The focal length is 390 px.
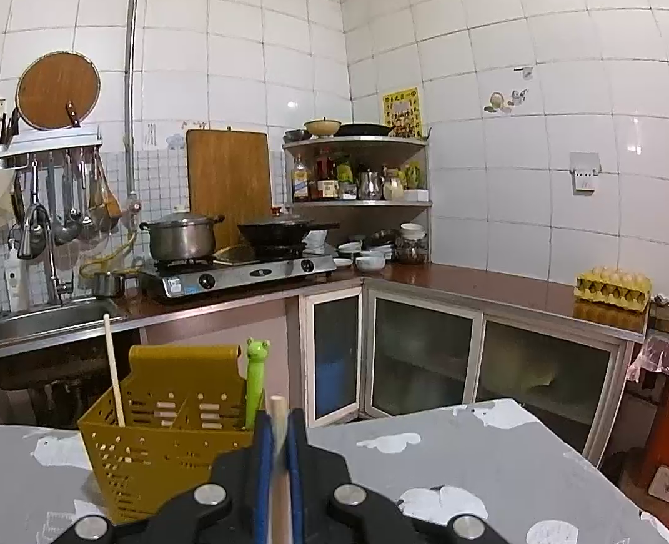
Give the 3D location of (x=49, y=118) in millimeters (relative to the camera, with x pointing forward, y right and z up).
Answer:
(1157, -1107, 674)

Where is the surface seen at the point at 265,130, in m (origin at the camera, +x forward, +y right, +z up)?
(1.887, -0.337, 0.743)

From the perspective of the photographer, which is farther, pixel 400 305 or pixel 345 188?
pixel 345 188

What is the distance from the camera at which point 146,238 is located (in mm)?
1508

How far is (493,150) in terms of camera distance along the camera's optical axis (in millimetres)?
1668

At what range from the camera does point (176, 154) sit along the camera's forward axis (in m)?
1.583

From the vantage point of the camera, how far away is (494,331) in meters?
1.202

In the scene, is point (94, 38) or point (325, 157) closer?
point (94, 38)

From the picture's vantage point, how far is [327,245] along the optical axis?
210.2cm

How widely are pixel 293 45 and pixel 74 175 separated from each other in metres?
1.409

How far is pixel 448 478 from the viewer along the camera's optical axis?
1.206 feet

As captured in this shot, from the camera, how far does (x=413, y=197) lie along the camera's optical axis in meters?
1.914

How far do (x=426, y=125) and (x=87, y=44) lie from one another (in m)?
1.695

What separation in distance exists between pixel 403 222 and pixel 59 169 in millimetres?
1699

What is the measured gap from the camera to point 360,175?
1942 millimetres

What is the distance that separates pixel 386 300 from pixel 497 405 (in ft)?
3.312

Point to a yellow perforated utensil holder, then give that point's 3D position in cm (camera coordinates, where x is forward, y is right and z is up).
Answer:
(163, 447), at (25.0, -12.8, -13.3)

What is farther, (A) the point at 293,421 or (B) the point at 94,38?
(B) the point at 94,38
